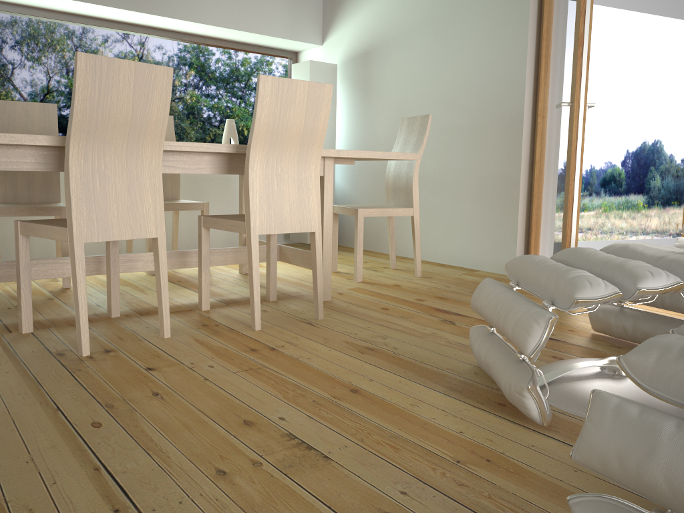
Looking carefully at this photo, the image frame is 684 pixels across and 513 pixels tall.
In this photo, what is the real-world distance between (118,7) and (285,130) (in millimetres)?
2598

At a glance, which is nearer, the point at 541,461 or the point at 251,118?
the point at 541,461

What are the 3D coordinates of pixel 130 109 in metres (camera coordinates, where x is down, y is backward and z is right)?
(-0.46, -2.08, -0.74)

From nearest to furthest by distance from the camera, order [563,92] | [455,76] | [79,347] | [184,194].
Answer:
1. [79,347]
2. [563,92]
3. [455,76]
4. [184,194]

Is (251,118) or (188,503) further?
(251,118)

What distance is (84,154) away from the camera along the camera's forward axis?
202 cm

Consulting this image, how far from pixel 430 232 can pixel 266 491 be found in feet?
11.1

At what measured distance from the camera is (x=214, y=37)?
512 cm

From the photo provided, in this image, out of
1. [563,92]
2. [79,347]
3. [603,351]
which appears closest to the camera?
[79,347]

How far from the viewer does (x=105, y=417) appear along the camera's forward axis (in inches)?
60.8

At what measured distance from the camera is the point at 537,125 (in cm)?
373

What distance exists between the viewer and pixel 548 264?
176cm

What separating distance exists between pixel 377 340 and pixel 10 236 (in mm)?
2931

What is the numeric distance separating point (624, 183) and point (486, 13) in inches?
772

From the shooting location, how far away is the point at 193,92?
16.8 feet

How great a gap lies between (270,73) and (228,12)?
0.86 meters

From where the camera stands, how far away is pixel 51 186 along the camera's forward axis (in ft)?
11.3

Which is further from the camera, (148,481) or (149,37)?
(149,37)

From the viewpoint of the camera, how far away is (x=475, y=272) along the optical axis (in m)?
3.96

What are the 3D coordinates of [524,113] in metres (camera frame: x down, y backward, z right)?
(-0.79, -3.73, 1.15)

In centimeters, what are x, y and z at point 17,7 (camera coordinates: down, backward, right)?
(-165, -422, -231)

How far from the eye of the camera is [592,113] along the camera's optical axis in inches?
799

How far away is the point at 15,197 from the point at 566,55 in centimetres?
314
